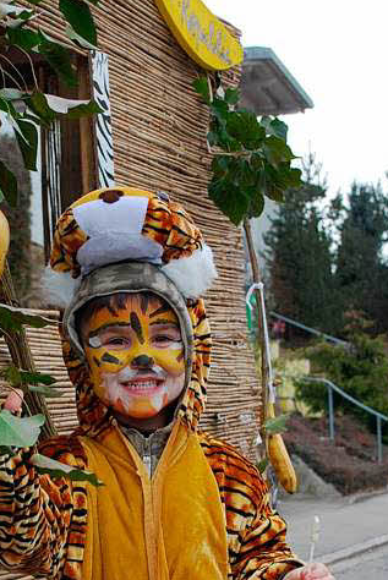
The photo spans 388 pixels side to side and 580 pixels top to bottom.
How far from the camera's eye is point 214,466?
2628 mm

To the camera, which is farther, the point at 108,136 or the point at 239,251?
the point at 239,251

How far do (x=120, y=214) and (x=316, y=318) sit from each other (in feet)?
75.4

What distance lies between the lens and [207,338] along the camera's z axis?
2713mm

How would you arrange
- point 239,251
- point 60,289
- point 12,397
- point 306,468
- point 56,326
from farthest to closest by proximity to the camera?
1. point 306,468
2. point 239,251
3. point 56,326
4. point 60,289
5. point 12,397

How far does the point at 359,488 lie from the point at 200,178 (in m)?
15.1

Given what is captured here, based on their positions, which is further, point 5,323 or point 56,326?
point 56,326

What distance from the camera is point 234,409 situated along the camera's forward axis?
4.41 metres

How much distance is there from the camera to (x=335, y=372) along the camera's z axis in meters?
22.6

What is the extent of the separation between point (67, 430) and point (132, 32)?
4.54ft

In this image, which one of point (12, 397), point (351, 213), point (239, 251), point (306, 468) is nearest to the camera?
point (12, 397)

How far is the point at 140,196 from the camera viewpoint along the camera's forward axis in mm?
2570

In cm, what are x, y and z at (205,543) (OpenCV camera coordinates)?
(2, 53, 248)

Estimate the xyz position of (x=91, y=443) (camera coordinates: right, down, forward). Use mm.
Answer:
(-223, 333, 2590)

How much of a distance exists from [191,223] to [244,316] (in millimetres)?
1996

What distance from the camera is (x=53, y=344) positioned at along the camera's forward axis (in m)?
3.44

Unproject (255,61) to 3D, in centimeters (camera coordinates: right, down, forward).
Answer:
(70, -265, 1443)

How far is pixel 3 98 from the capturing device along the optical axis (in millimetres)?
2625

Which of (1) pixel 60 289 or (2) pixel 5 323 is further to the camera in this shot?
(1) pixel 60 289

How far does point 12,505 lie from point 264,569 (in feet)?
1.87

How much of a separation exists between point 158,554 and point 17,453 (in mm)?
421

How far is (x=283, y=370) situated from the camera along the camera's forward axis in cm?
2112

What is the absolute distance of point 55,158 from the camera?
3.89m
